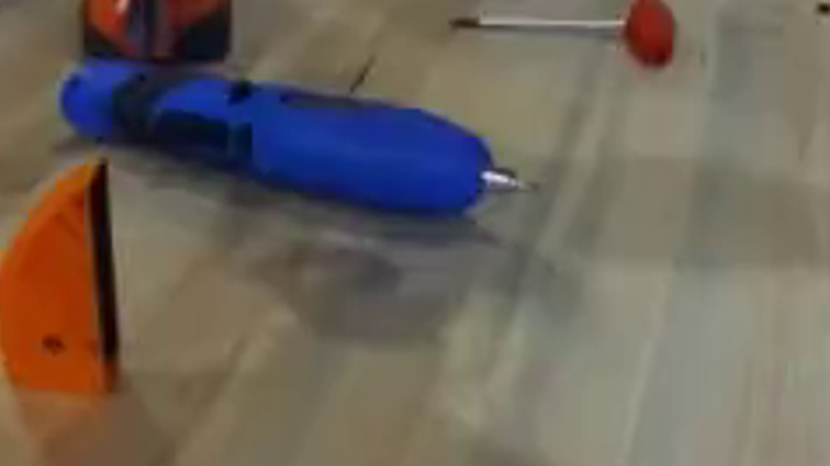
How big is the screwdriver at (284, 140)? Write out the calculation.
Actual span ≈ 21.6 cm
Edges: (62, 103), (518, 179)
Span in the image = sqrt((518 - 62)^2 + (179 - 103)^2) = 462 px
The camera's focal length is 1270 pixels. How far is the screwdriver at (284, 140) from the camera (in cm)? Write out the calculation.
Depth = focal length * actual span / span in the image = 1270 * 21.6 / 462 = 59.4 cm
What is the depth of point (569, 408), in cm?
46.2
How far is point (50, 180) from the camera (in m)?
0.592
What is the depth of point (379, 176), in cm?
54.7
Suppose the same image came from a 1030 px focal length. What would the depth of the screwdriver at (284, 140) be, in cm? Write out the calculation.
Depth = focal length * actual span / span in the image = 1030 * 21.6 / 462 = 48.2 cm
